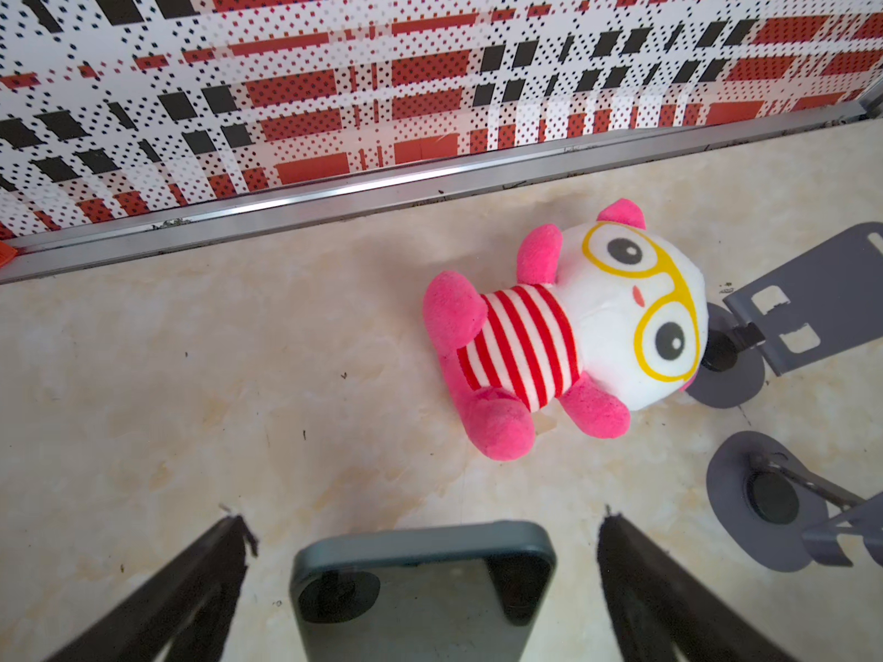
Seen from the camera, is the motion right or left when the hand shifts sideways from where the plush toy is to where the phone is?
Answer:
left
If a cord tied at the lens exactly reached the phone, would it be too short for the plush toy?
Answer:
yes
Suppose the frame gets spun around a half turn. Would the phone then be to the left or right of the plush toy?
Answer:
right
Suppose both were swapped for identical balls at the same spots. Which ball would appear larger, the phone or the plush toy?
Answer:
the phone
